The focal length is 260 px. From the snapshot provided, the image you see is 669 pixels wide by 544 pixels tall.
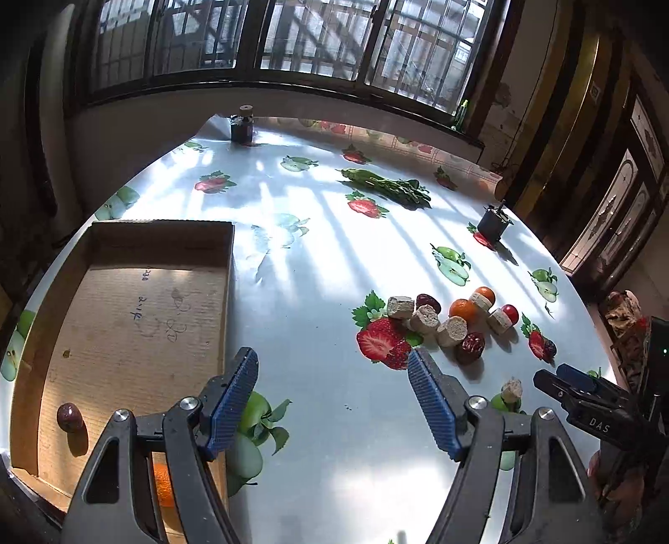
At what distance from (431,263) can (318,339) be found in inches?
8.46

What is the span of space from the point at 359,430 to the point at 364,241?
0.248m

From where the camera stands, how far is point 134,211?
0.296 metres

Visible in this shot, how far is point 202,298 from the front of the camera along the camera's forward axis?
23.0 centimetres

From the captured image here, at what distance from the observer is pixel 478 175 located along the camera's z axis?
0.650 m

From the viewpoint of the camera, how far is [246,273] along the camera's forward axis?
0.270 metres

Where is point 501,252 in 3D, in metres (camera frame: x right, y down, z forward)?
(0.358, -0.063, 0.460)

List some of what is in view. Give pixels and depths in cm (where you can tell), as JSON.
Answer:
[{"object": "shallow cardboard box", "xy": [138, 327], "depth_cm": 18.7}, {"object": "dark round fruit", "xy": [70, 417]}]

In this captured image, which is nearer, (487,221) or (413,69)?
(487,221)

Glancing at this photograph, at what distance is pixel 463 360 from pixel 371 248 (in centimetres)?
19.0

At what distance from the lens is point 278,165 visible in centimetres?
48.2

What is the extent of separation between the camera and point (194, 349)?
0.633 ft

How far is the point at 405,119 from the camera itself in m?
1.097

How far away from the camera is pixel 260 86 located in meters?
0.952

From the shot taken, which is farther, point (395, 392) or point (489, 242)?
point (489, 242)

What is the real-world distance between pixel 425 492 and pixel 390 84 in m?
1.552

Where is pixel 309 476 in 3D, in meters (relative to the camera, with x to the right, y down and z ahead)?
(-0.018, 0.142, 0.149)

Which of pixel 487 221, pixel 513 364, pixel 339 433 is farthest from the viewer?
pixel 487 221
